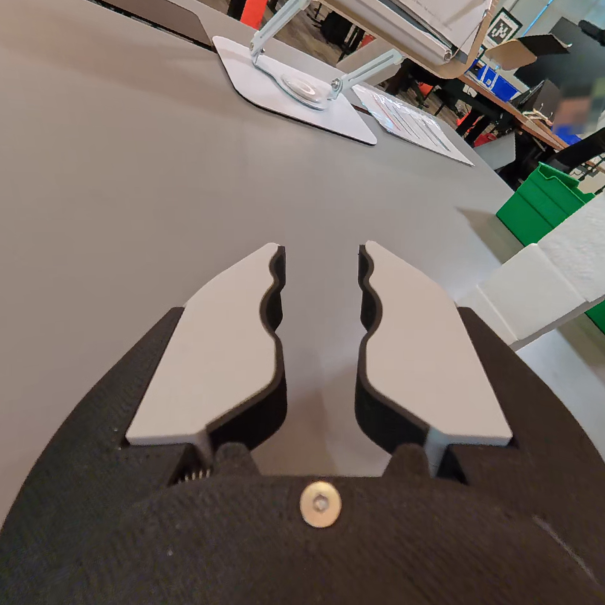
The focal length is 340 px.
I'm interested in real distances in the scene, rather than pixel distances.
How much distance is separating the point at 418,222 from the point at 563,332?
22.5 centimetres

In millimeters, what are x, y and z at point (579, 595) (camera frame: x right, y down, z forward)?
(34, 35, 43)

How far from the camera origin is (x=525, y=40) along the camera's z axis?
1.976 m

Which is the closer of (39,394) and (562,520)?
(562,520)

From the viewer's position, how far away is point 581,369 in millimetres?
366

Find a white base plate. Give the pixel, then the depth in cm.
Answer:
(271,69), 44.6 cm

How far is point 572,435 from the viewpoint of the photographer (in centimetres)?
6.2

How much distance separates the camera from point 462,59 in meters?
0.395

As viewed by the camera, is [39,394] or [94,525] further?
[39,394]

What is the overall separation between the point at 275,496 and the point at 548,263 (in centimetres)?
23.7

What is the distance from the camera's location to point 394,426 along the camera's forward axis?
0.071 m

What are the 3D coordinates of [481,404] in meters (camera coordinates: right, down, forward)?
(0.036, 0.020, 0.068)

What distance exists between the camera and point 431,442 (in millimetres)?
65

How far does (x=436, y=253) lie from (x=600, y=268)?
7.29 inches

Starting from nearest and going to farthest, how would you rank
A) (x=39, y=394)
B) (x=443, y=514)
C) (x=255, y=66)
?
(x=443, y=514) → (x=39, y=394) → (x=255, y=66)

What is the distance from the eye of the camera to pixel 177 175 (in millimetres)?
246

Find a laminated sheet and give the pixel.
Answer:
(413, 127)

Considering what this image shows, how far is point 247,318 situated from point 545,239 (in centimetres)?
22.0

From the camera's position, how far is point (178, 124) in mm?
284
